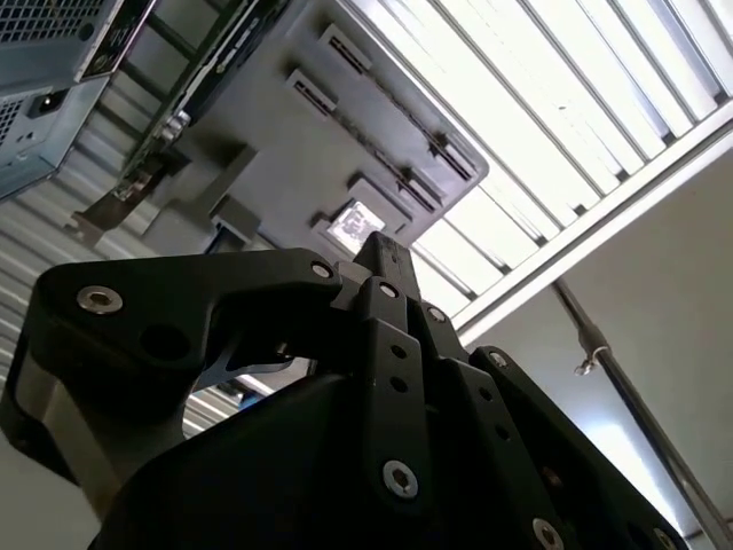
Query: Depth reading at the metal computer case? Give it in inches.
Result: 9.5 inches
